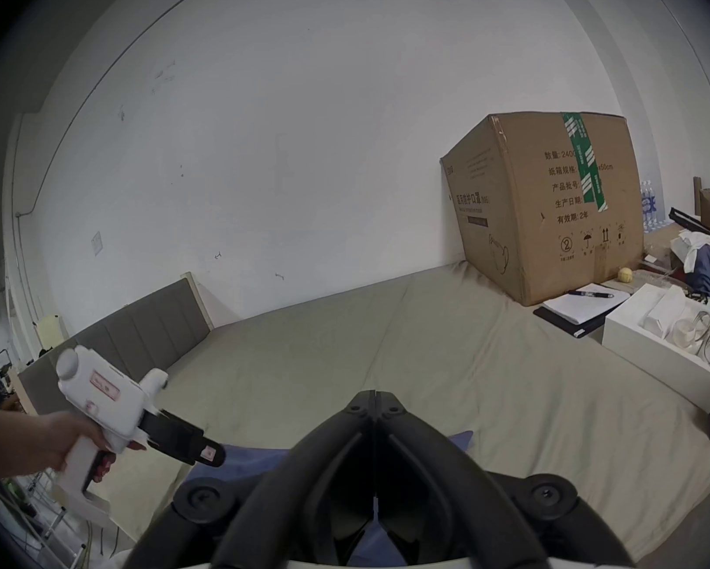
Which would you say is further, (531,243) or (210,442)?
(531,243)

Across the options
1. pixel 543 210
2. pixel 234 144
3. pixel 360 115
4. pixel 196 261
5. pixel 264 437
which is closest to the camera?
pixel 264 437

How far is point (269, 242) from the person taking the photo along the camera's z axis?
123.2cm

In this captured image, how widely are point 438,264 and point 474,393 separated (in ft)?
2.89

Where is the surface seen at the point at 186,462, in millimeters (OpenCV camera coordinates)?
(-207, 210, 203)

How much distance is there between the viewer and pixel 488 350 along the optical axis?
449 millimetres

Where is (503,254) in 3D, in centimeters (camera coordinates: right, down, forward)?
(43.2, -9.1, 63.8)

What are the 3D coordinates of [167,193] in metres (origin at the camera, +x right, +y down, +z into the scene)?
(-1.183, -0.567, 1.212)

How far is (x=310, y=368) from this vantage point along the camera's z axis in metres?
0.61

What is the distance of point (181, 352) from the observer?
1089 mm

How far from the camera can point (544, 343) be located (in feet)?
1.29

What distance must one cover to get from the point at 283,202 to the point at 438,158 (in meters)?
0.77

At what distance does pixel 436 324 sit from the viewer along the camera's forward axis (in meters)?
0.63

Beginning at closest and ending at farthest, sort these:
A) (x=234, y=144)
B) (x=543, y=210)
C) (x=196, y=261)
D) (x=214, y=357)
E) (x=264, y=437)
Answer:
(x=264, y=437), (x=543, y=210), (x=214, y=357), (x=234, y=144), (x=196, y=261)

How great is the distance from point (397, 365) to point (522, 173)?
53.7 cm

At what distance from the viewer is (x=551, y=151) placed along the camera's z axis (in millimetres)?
426

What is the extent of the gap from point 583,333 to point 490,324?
0.23 meters

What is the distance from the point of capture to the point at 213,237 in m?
1.26

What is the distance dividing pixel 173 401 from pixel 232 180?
3.504ft

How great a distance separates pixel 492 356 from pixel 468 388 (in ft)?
0.32

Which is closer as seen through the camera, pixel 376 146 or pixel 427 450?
pixel 427 450

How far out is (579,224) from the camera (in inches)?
18.20

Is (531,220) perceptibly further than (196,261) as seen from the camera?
No
